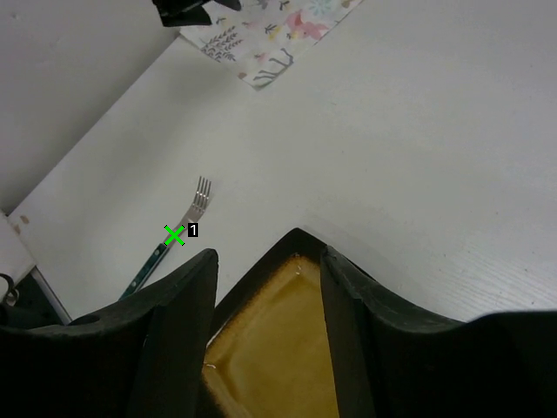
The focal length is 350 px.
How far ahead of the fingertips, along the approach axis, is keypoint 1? 177 mm.
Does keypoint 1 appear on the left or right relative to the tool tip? Left.
